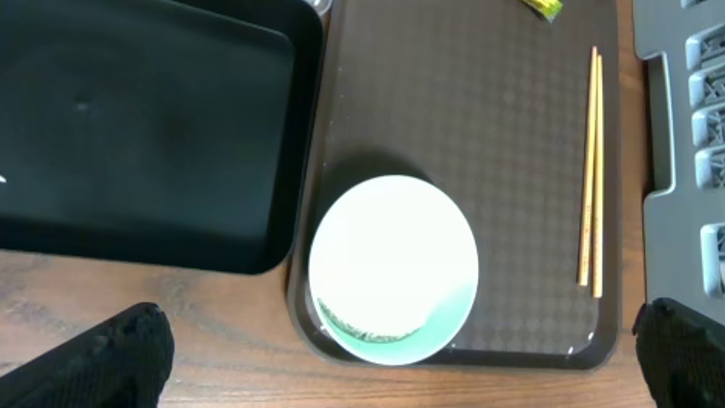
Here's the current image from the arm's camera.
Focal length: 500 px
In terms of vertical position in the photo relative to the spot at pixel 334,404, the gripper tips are further up.
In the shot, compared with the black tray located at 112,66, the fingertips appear lower.
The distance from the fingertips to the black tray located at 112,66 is 0.298 m.
